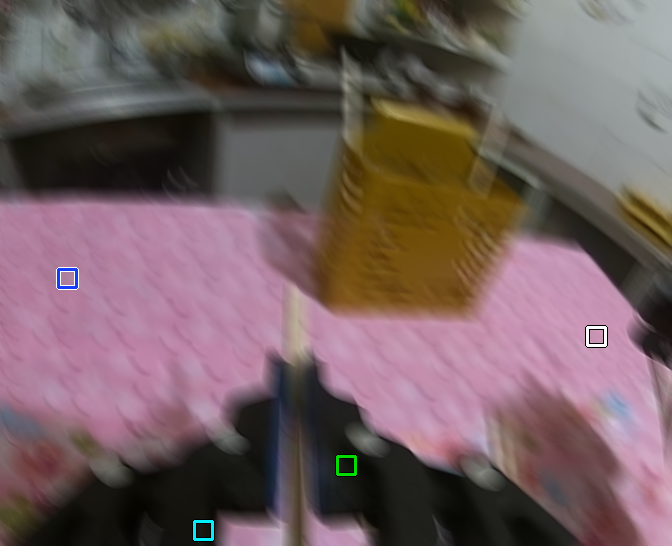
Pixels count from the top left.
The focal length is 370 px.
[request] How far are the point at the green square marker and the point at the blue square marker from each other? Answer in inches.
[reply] 12.2
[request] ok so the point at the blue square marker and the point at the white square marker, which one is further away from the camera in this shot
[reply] point at the white square marker
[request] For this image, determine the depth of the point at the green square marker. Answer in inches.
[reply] 2.7
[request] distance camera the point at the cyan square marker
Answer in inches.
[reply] 1.8
